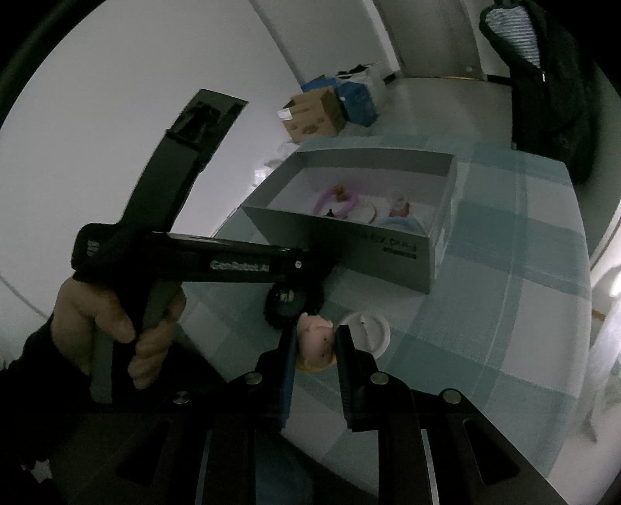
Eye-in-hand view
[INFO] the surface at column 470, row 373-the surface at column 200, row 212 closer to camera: surface at column 470, row 373
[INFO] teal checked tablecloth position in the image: column 505, row 311
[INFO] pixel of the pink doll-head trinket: column 314, row 338
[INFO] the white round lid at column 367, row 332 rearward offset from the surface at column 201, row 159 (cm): 6.5
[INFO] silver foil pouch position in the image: not in frame
